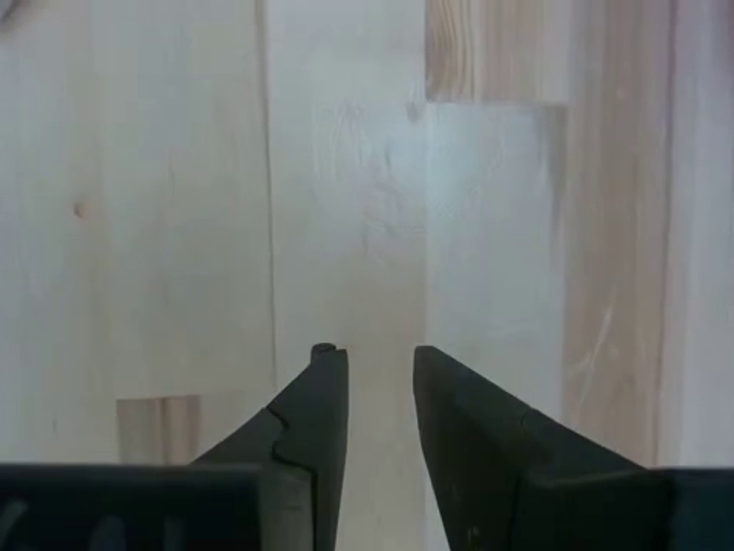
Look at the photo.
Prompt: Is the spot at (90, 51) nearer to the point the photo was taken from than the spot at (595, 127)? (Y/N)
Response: Y

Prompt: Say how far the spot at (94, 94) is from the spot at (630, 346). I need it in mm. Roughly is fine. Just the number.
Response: 171

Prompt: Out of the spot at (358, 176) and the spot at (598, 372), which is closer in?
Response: spot at (358, 176)

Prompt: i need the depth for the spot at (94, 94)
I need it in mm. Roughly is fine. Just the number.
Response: 122

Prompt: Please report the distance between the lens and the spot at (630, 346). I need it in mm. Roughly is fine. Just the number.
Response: 161

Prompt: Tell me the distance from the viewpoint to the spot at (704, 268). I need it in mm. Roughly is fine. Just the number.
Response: 164

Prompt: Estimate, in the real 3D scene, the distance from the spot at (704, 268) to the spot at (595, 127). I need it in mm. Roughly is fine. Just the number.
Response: 59

